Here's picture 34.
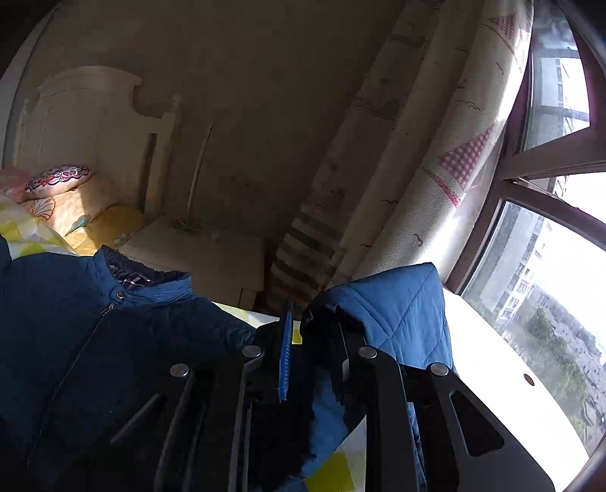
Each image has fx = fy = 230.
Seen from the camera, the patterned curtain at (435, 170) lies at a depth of 30.4 cm.
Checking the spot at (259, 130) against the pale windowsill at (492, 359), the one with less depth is the pale windowsill at (492, 359).
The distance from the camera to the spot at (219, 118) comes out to 83.0 cm.
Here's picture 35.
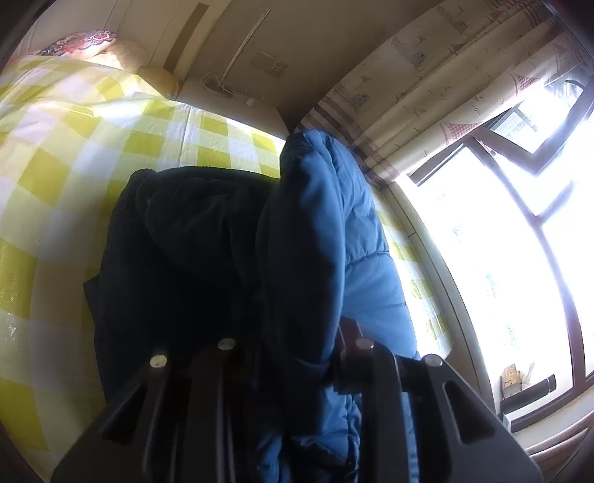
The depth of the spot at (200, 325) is 14.4 cm.
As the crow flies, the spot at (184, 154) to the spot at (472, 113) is 79.5 cm.
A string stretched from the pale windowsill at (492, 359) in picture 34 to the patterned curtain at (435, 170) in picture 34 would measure 40.7 cm.
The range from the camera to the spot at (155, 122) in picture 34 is 73.6 cm.
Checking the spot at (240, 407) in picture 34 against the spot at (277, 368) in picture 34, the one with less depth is the spot at (240, 407) in picture 34.
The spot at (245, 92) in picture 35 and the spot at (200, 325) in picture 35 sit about 117.2 cm from each other.
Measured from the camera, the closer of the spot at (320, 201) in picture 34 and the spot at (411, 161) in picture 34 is the spot at (411, 161) in picture 34.
